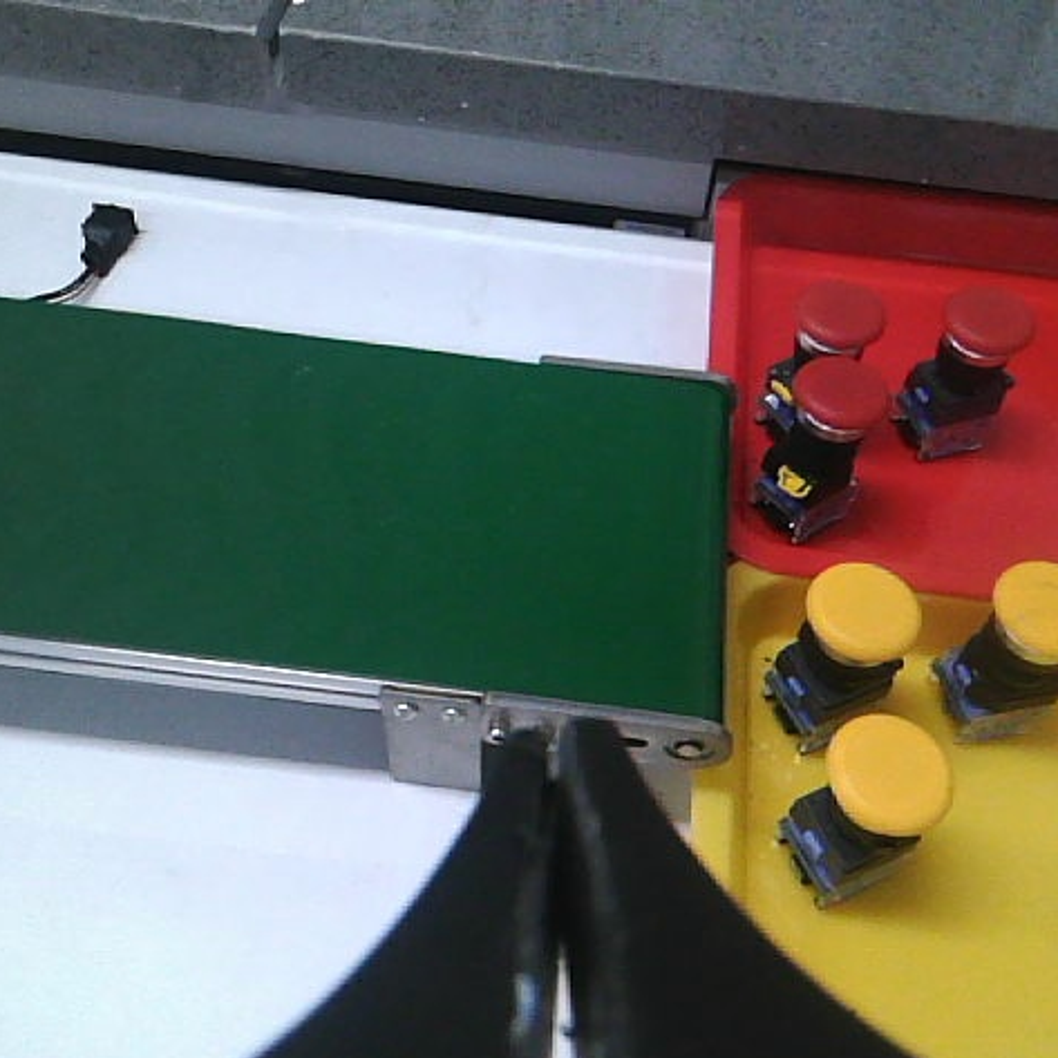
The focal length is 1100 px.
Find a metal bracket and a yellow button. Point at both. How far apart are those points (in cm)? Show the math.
Metal bracket: pixel (437, 728), depth ≈ 36.8 cm
Yellow button: pixel (889, 772), depth ≈ 33.3 cm
Difference across the image ≈ 14.0 cm
Depth difference = 36.8 - 33.3 = 3.5 cm
Total distance = √(difference across the image² + depth difference²) = √(14.0² + 3.5²) = 14.4 cm
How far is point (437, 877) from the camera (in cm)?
8.4
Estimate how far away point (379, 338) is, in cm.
54.4
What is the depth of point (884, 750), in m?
0.338
